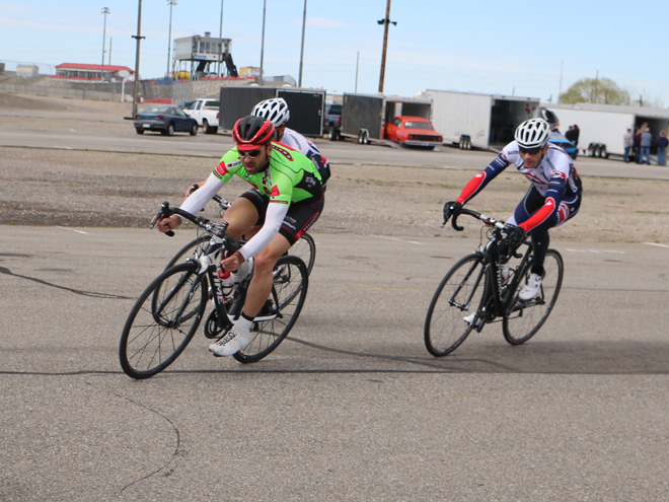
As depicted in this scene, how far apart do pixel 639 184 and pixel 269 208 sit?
30.7 m

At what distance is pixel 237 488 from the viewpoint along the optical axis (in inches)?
183

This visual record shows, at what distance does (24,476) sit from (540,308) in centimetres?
527

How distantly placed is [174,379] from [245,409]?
782 millimetres

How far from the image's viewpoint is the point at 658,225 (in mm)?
21159

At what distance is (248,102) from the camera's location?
170 ft

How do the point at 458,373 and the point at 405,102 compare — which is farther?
the point at 405,102

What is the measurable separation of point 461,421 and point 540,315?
2922 millimetres

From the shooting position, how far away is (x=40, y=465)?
15.6 ft

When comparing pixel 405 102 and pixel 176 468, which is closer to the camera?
pixel 176 468

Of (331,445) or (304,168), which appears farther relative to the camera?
(304,168)

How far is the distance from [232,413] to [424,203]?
1705 cm

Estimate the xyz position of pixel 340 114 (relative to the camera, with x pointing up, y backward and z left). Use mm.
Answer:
(7668, -55390, -309)

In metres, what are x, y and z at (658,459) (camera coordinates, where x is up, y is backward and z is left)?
(-1.15, -5.55, -1.79)

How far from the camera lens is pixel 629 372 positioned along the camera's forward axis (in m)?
7.61

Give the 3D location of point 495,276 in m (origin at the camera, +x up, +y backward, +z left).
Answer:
(-0.20, -7.98, -1.29)

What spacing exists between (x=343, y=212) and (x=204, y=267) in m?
12.9

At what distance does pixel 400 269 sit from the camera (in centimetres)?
1222

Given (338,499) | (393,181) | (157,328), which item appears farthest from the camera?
(393,181)

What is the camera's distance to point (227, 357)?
7.21m

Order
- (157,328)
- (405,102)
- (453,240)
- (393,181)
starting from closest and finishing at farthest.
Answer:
(157,328) < (453,240) < (393,181) < (405,102)

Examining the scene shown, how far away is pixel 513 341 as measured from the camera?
8473mm

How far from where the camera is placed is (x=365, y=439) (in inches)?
218
